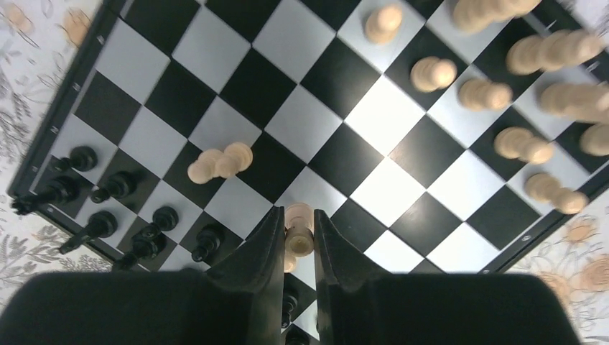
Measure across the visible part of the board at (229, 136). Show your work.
Actual size ~ 31.2 cm
Endpoints: (36, 136), (579, 136)
Size in the image = 579 - 36 = 543 px
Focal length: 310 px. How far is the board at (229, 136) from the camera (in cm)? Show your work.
Depth = focal length * actual size / size in the image = 310 * 31.2 / 543 = 17.8 cm
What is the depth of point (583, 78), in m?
0.157
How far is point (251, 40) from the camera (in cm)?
16.2
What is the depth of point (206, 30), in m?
0.162
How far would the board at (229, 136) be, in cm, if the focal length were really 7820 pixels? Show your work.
Depth = focal length * actual size / size in the image = 7820 * 31.2 / 543 = 449.3 cm
